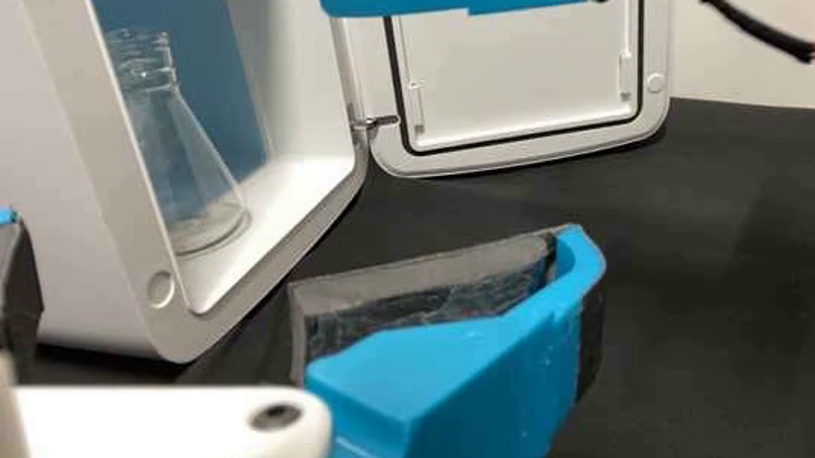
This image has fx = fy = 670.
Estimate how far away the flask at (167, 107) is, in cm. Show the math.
True span ~ 13.7 cm
Edges: (141, 33), (214, 243)
Span in the image = sqrt((214 - 141)**2 + (243 - 33)**2) = 222 px
Depth = focal length * true span / span in the image = 670 * 13.7 / 222 = 41.3 cm
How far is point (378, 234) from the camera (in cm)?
50.2
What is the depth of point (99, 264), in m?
0.333
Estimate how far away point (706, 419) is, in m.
0.314
